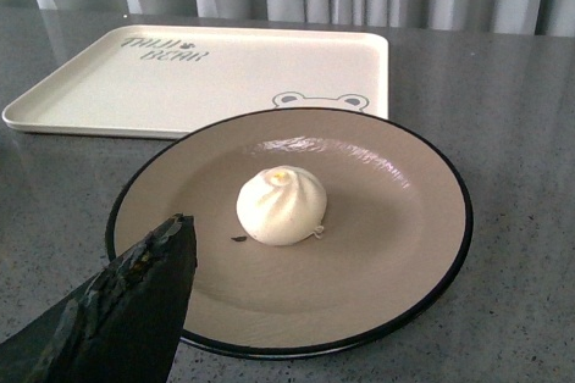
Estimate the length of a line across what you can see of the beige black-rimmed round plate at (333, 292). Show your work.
Actual size ≈ 21.2 cm
Opposite edges: (106, 233), (471, 233)
Size in the image = 471 - 106 = 365 px
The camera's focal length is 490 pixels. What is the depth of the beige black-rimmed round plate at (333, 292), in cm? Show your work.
Depth = focal length · actual size / size in the image = 490 · 21.2 / 365 = 28.5 cm
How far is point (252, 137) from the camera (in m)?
0.382
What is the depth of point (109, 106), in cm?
50.2
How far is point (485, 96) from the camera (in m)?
0.534
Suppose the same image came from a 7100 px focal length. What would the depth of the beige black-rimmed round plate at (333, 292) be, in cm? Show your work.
Depth = focal length · actual size / size in the image = 7100 · 21.2 / 365 = 412.4 cm
